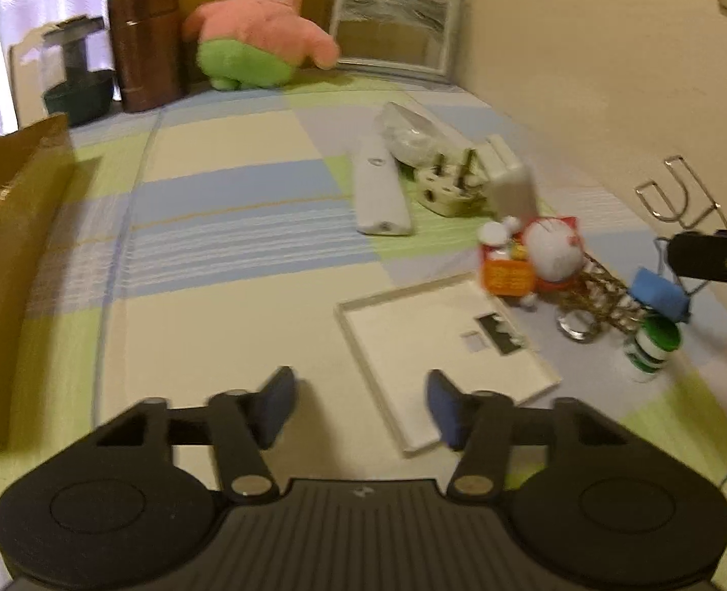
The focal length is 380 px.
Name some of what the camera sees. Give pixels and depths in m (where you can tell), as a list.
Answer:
- Doraemon toy (542, 254): 0.195 m
- white remote (379, 195): 0.267 m
- cardboard box (7, 246)
- white adapter (514, 188): 0.225 m
- small green-capped bottle (651, 345): 0.159 m
- gold chain (600, 292)

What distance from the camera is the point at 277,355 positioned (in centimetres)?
18.0

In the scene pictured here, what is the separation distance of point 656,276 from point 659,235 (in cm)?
19.5

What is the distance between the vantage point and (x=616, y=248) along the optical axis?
0.267 m

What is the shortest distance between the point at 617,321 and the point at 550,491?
182 millimetres

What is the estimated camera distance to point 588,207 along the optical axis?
310 millimetres

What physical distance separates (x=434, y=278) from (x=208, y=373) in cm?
13.8

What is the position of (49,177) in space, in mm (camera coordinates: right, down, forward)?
(-276, -101, 236)

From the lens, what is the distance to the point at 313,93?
1.513ft

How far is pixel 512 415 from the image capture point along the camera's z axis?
89 mm

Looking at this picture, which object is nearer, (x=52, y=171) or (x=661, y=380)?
(x=661, y=380)

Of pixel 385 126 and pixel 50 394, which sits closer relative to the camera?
pixel 50 394

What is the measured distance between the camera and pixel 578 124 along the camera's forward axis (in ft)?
1.185

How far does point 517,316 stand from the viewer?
206 millimetres

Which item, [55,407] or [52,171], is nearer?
[55,407]

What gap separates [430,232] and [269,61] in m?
0.359

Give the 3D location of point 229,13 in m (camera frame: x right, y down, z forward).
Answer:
(-0.182, -0.378, 0.386)

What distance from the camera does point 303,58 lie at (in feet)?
1.499
